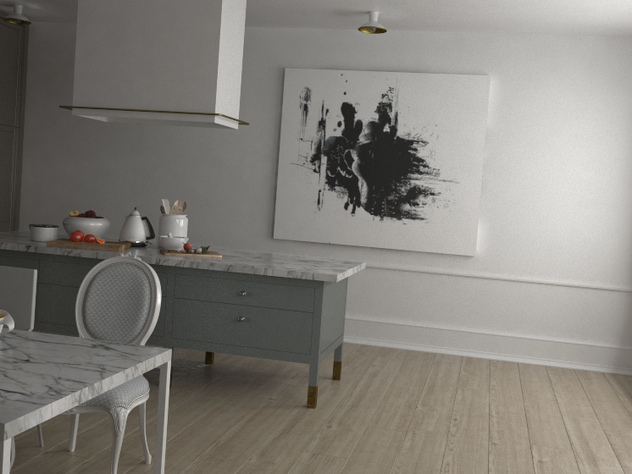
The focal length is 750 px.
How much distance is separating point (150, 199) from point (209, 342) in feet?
7.74

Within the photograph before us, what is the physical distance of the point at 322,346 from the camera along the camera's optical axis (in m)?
3.99

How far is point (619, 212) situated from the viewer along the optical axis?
17.4 feet

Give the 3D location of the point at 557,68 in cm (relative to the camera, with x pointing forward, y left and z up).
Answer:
(535, -172, 121)

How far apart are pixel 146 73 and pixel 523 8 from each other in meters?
2.35

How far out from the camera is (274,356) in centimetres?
397

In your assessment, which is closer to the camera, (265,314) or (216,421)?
(216,421)

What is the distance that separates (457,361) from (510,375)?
0.43m

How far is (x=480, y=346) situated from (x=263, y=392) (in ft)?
6.65

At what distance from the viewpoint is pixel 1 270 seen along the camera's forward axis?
10.1 feet

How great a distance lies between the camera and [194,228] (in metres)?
6.03

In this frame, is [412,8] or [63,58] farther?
[63,58]

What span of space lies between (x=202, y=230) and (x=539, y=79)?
281 centimetres

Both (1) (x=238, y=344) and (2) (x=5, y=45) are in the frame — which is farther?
(2) (x=5, y=45)

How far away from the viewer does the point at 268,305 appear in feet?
13.0

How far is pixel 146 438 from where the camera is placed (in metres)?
3.30

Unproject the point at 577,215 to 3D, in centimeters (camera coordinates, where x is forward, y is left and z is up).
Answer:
(536, -187, 15)

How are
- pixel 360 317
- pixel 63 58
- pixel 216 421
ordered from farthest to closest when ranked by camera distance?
1. pixel 63 58
2. pixel 360 317
3. pixel 216 421

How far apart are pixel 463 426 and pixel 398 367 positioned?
4.02 ft

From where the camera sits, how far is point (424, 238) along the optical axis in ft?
18.3

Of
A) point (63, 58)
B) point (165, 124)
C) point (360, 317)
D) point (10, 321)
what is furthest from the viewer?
point (63, 58)

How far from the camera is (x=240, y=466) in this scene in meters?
3.05

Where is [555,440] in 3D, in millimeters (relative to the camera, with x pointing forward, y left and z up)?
(3680, -1175, -1000)
